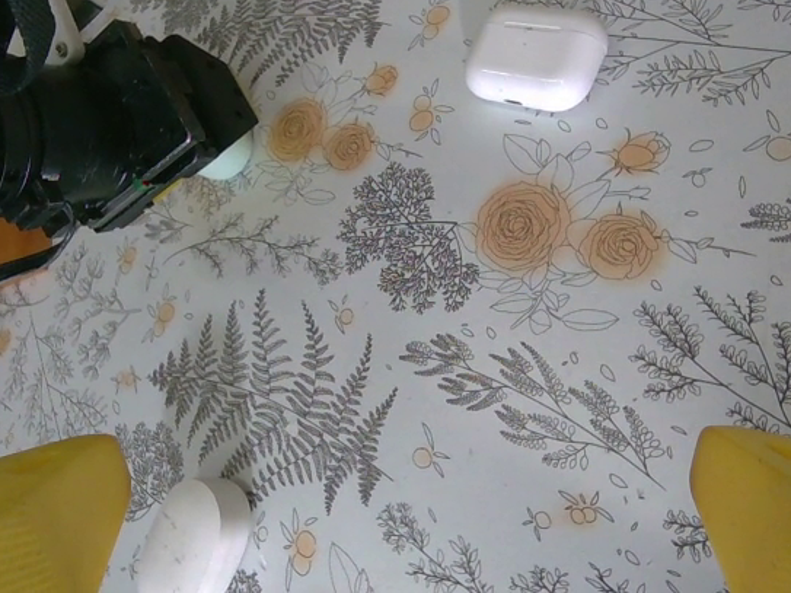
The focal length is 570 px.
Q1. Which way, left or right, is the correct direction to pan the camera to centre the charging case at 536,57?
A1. right

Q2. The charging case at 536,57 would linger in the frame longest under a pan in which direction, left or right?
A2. right

